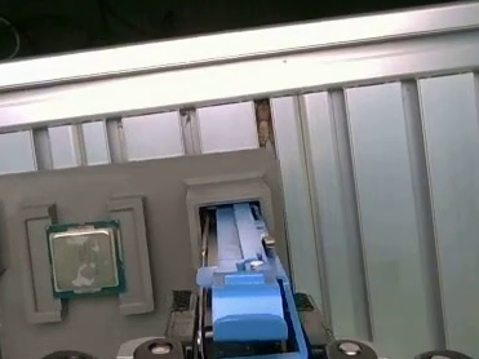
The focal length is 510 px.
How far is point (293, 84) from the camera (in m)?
0.271
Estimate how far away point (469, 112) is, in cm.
27.3
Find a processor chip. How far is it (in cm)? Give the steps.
Location: (84, 251)
Edges: (82, 224), (89, 294)
Apparent size = sqrt((89 - 82)^2 + (294 - 224)^2) = 70 px
Physical size ≈ 3.5 cm
Distance = focal length * physical size / apparent size = 510 * 3.5 / 70 = 25.5 cm
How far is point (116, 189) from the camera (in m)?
0.263
